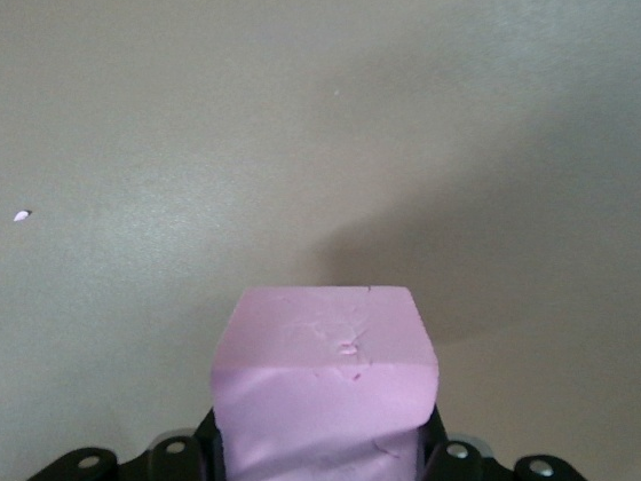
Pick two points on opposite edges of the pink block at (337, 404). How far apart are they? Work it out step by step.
Actual size: about 6.2 cm
Endpoints: (214, 404), (433, 404)
Size in the image = 433 - 214 = 219 px
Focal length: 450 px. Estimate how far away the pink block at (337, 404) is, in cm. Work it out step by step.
Depth = focal length * actual size / size in the image = 450 * 6.2 / 219 = 12.7 cm
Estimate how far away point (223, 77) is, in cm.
20.6
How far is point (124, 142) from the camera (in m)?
0.212
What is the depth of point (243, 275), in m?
0.228
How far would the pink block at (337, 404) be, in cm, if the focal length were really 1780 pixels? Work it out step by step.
Depth = focal length * actual size / size in the image = 1780 * 6.2 / 219 = 50.4 cm
